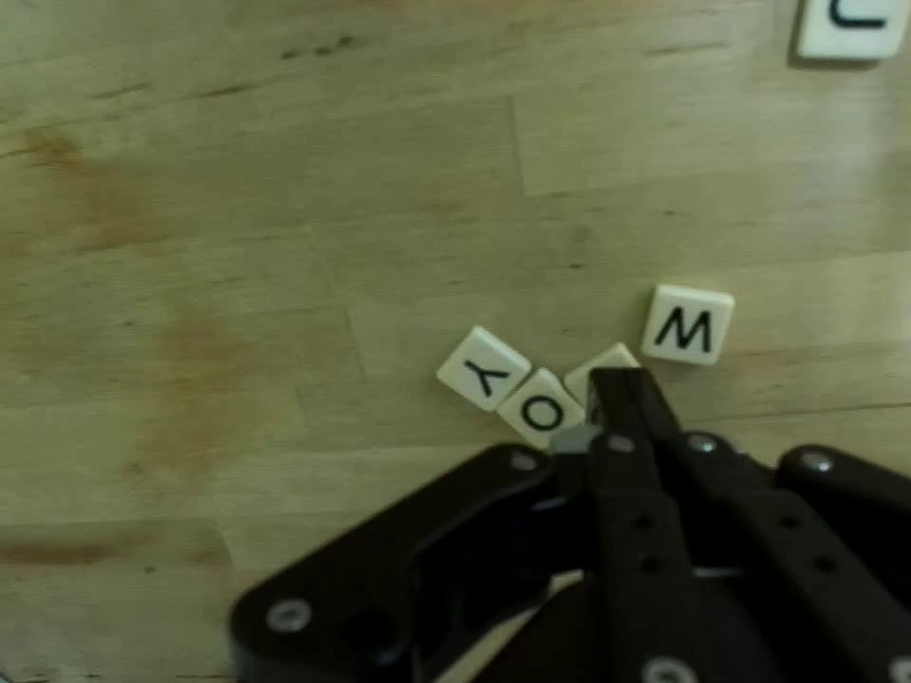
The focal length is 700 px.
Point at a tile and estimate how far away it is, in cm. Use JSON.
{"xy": [690, 311], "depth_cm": 17.1}
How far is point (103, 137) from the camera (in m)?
0.170
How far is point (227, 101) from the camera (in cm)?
16.2
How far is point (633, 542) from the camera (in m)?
0.092
